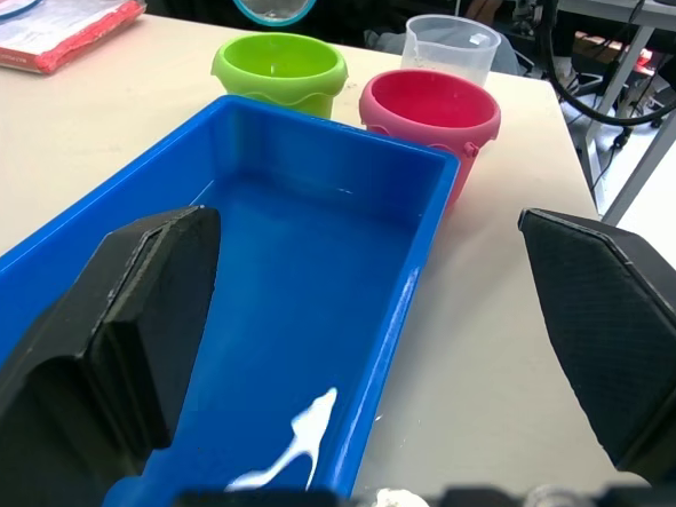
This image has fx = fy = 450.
Please report the distance between the lens and the spot at pixel (619,276).
Answer: About 66 mm.
Need depth of the spot at pixel (610,372) from the camera.
Answer: Looks like 69 mm.
Please compare the spot at pixel (174,149) and the spot at pixel (187,383) and say which is nearer to the camera.
Answer: Going with the spot at pixel (187,383).
Who's farther from the camera here, the spot at pixel (422,388) or the spot at pixel (468,165)?
Answer: the spot at pixel (468,165)
How far does the spot at pixel (121,187) lie from the point of view of this shot?
Answer: That's 241 mm.
